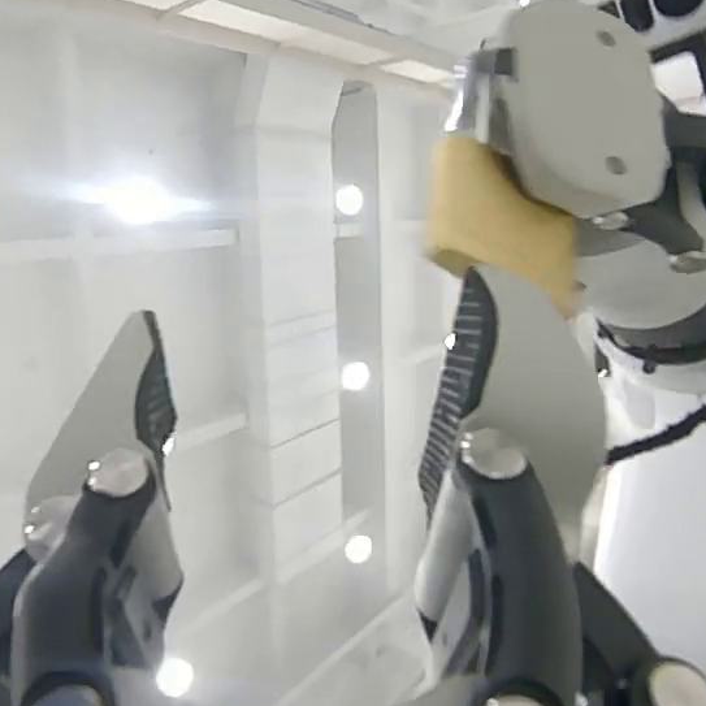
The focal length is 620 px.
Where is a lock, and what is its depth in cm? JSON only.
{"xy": [494, 222], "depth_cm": 14.7}
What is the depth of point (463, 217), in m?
0.147
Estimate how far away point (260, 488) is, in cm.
529.4
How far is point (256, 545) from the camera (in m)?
5.417
